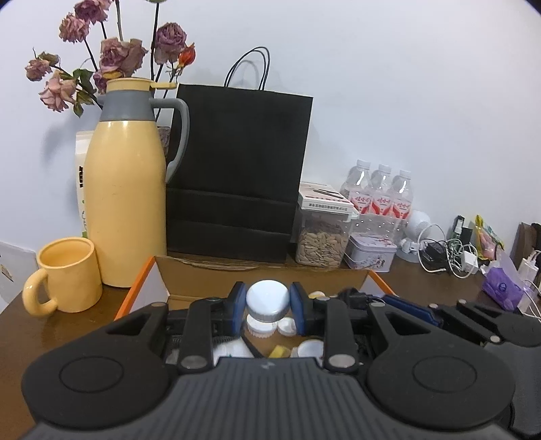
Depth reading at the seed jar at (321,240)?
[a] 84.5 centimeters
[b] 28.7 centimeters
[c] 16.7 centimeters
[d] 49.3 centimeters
[d] 49.3 centimeters

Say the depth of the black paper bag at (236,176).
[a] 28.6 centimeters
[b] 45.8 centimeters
[b] 45.8 centimeters

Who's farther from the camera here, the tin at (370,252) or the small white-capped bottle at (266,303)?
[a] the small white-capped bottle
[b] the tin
[b] the tin

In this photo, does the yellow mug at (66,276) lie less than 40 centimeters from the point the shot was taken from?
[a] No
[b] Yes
[b] Yes

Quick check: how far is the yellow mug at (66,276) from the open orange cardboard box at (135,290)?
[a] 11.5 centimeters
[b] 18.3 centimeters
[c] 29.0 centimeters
[a] 11.5 centimeters

